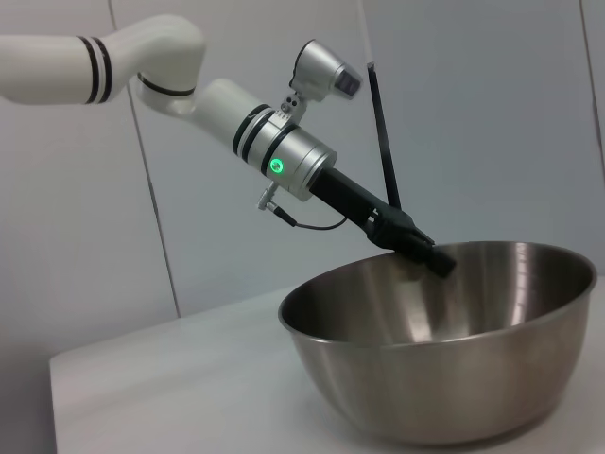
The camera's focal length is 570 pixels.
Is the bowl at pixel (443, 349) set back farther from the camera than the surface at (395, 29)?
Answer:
Nope
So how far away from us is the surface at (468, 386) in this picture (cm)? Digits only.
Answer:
34.5
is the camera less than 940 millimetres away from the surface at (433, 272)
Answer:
Yep
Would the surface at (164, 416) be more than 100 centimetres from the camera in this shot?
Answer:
Nope
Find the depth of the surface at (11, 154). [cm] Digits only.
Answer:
77.0
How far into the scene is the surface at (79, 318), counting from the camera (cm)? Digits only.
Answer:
81.6
